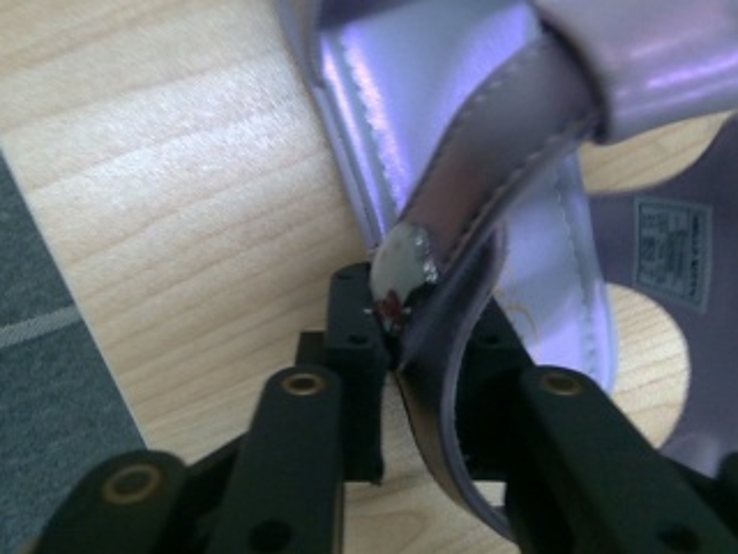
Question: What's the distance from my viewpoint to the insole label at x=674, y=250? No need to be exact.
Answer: About 0.08 metres

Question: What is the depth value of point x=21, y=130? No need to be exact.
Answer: About 0.11 metres

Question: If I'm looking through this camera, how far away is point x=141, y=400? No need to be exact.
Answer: About 0.12 metres

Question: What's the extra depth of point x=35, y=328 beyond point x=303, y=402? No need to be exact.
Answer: About 0.72 metres

